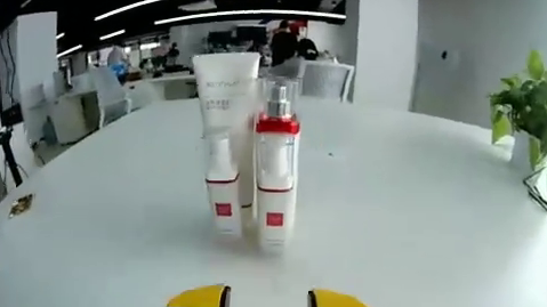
**Check whether the width of the tall bottle at 278,123 is under 7.5 cm.**
yes

**What depth would a depth sensor at the camera report for the tall white squeeze tube at 226,75 (cm)? Answer in a sentence.**
The z-distance from the camera to the tall white squeeze tube at 226,75 is 19.1 cm.

